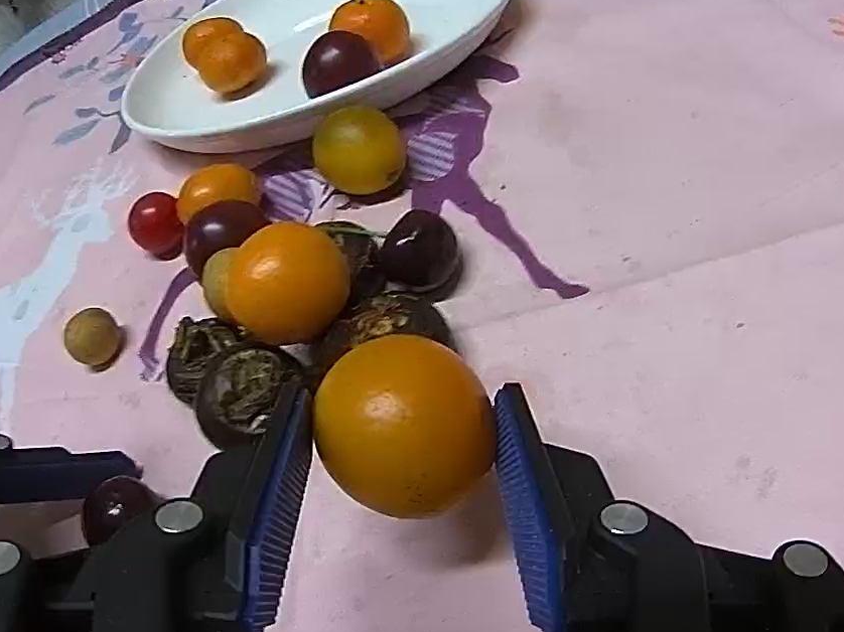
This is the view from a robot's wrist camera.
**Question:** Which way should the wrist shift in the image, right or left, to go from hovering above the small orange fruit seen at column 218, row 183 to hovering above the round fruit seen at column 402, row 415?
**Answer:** Right.

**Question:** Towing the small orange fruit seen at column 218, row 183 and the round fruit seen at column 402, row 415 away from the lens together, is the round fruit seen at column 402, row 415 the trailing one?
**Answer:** Yes.

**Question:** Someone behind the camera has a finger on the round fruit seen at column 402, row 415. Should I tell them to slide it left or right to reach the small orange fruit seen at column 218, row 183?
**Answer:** Left.

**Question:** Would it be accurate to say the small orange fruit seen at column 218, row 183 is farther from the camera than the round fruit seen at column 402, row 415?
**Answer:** Yes.

